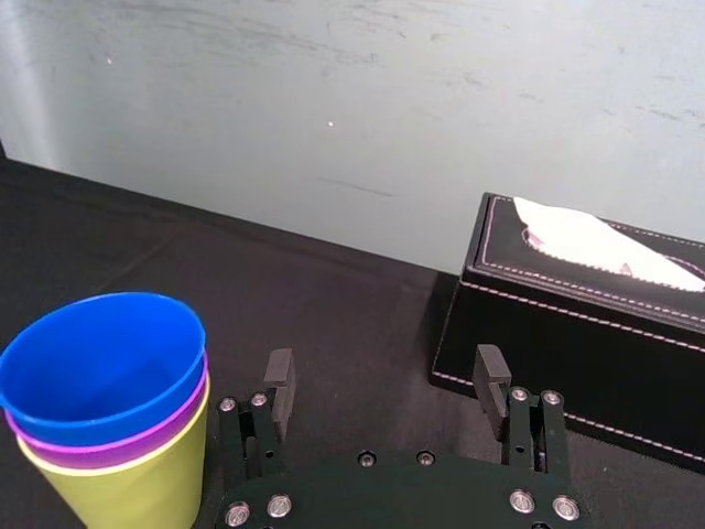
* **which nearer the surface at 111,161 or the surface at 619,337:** the surface at 619,337
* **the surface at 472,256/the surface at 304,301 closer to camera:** the surface at 472,256
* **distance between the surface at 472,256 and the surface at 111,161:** 80.0 cm
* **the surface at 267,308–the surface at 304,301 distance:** 3.1 cm
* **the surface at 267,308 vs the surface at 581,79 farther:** the surface at 581,79
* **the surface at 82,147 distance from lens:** 82.2 cm
